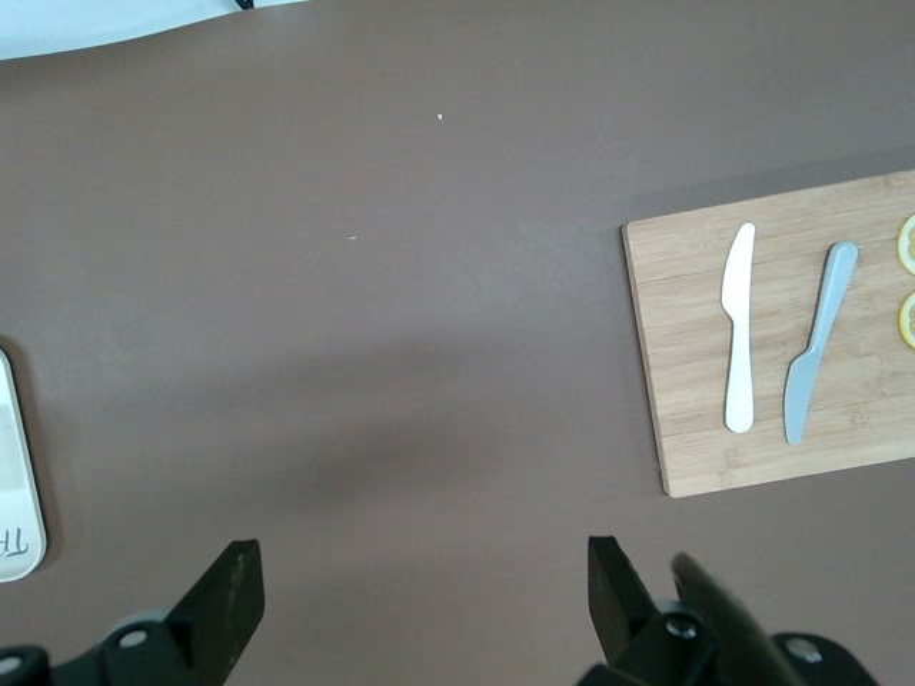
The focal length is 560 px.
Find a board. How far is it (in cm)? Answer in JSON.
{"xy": [862, 403], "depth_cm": 46.1}
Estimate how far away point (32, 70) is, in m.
0.47
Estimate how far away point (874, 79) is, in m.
0.46
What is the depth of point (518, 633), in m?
0.49
